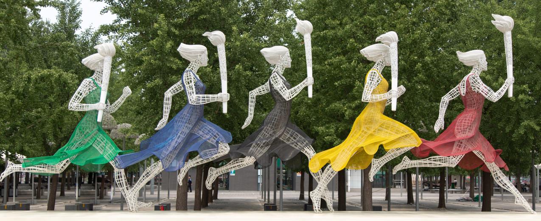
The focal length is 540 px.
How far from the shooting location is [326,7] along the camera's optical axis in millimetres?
20953

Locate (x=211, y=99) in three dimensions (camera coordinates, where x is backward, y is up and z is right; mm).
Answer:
(-14477, 303, -1579)

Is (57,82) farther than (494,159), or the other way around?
(57,82)

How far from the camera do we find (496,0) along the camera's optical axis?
22.0 m

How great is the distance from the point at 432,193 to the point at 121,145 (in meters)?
34.1

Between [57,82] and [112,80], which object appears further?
[112,80]

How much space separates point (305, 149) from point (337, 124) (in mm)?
3895

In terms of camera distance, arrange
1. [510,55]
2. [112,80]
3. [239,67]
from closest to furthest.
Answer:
[510,55] < [239,67] < [112,80]

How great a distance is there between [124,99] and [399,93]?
7.94 meters

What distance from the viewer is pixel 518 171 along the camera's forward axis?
3441cm

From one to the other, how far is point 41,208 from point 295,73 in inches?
513

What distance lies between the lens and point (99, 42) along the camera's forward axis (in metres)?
26.3

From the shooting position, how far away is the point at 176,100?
18875 millimetres

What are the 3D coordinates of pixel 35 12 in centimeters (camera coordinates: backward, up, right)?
(-2105, 382, -922)

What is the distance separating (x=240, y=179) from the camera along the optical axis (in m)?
57.0

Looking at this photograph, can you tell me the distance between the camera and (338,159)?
1430cm

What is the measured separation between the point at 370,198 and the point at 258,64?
626 centimetres

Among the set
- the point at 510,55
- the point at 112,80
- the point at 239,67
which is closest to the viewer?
the point at 510,55

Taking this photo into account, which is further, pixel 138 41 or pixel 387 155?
pixel 138 41

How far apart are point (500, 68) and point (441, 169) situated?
290 inches

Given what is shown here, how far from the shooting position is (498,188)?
2248 inches

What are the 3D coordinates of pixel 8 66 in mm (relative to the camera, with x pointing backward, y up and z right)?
(-20516, 1694, -10004)

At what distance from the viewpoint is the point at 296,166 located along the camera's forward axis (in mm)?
15734
